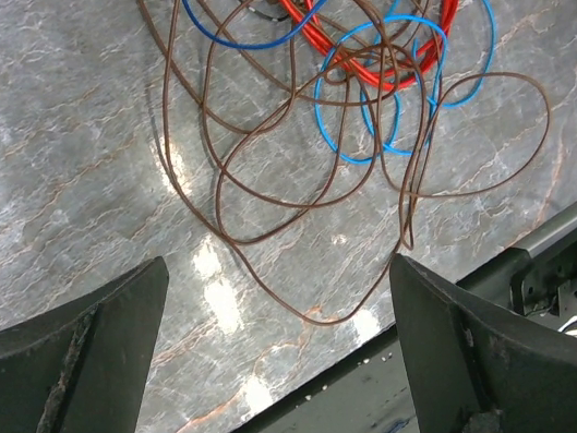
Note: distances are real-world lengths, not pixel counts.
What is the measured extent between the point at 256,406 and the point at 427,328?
151 millimetres

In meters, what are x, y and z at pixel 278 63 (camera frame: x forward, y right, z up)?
(0.211, -0.005, 0.076)

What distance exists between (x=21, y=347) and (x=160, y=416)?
0.498ft

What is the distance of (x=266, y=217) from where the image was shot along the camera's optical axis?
0.220 meters

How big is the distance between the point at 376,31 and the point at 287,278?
14.6 centimetres

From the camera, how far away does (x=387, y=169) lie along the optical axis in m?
0.256

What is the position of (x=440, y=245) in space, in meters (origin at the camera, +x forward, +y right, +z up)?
(0.289, 0.102, -0.020)

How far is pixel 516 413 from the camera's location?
0.071 m

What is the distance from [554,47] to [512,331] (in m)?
0.323

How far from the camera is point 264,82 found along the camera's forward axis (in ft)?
0.686

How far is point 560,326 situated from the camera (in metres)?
0.365

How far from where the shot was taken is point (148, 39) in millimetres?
180

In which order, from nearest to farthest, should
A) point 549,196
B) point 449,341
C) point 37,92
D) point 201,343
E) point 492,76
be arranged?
point 449,341 → point 37,92 → point 201,343 → point 492,76 → point 549,196

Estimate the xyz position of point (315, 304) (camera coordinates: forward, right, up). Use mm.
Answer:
(244, 15, -50)

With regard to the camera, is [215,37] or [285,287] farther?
[285,287]

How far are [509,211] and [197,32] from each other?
10.14 inches

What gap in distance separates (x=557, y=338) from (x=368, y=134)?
7.07 inches

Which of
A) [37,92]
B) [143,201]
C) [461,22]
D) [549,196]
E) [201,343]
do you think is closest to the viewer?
[37,92]

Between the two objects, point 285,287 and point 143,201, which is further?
point 285,287

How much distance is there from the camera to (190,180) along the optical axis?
0.648ft

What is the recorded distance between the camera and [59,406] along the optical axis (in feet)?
0.258

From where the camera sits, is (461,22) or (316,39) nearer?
(316,39)

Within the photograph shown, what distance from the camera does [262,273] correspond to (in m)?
0.223
